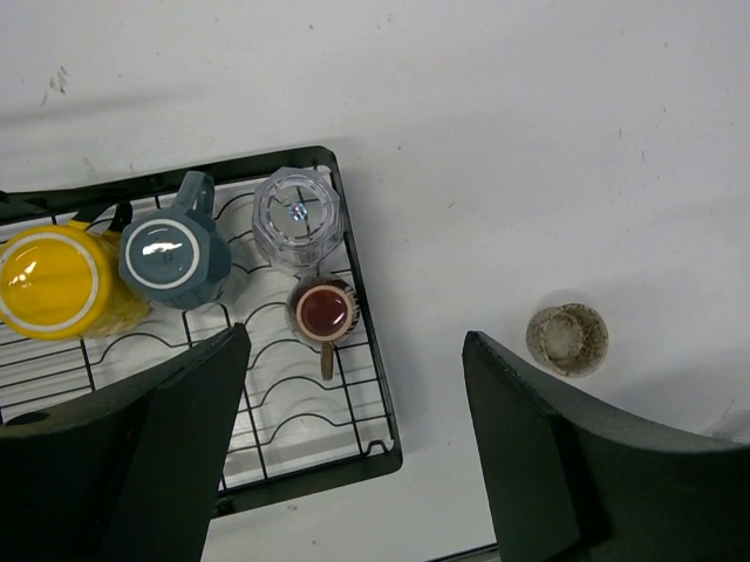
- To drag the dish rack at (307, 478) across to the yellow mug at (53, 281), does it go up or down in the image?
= up
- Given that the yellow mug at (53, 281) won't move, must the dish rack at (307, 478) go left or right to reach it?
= left
